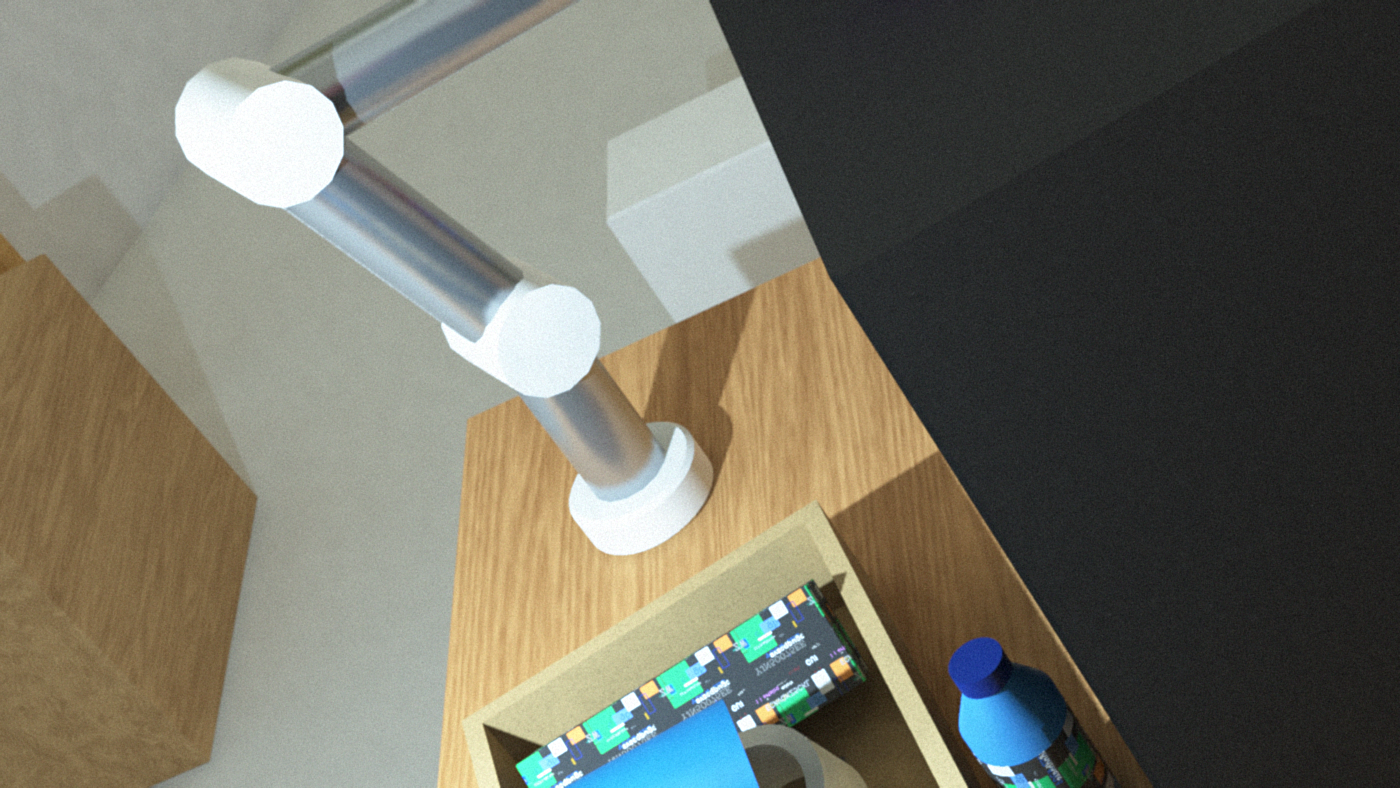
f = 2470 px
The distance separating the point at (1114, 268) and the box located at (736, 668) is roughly 514mm.
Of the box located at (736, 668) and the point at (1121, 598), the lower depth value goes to the point at (1121, 598).
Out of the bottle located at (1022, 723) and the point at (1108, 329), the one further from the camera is the bottle located at (1022, 723).
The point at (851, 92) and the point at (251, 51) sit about 3523mm from each other.
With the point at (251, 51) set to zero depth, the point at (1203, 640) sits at -3340mm.
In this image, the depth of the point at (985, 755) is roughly 1275mm.
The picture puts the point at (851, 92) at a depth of 1059mm.
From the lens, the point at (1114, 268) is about 983mm away.
